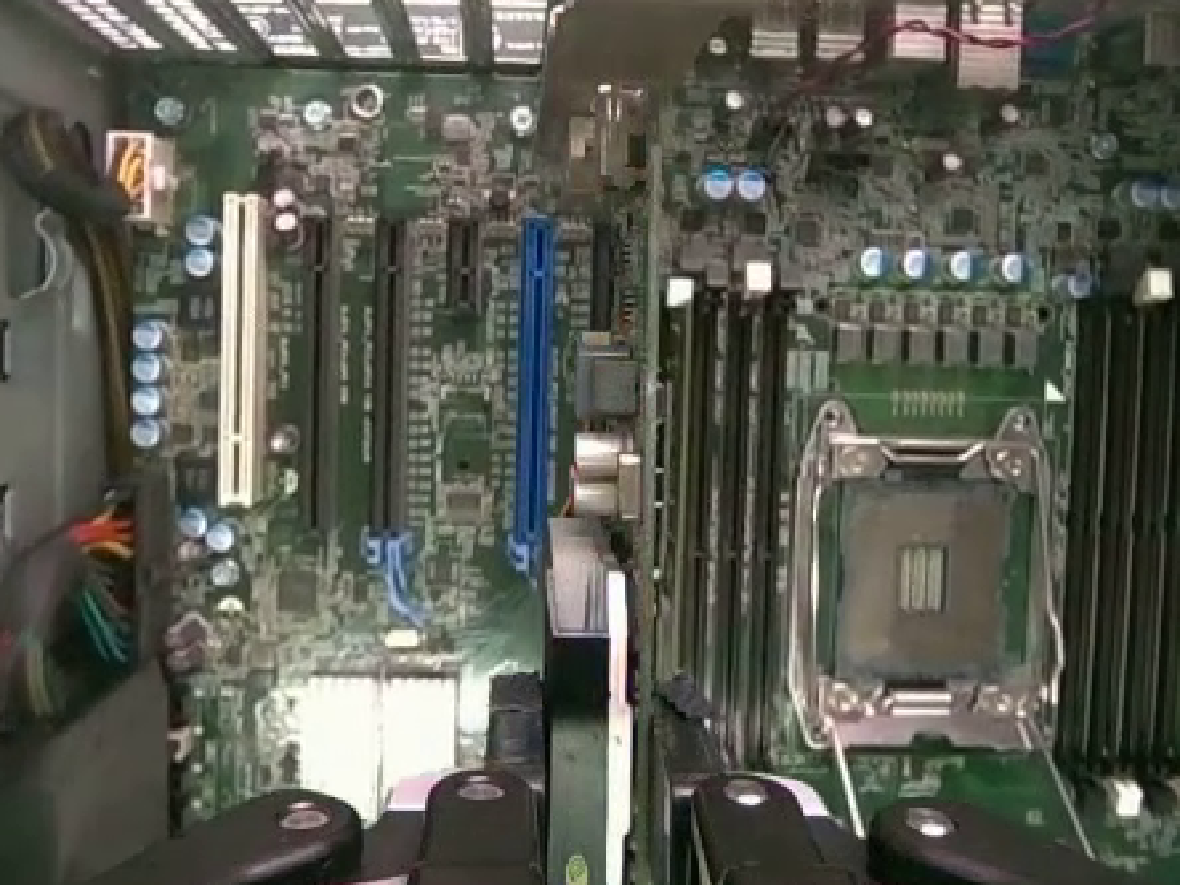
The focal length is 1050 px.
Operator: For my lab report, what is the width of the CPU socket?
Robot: 7.7 cm
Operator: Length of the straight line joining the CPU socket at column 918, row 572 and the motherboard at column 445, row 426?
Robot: 14.5 cm
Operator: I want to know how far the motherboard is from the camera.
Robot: 30.2 cm
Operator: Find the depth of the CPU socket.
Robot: 30.6 cm
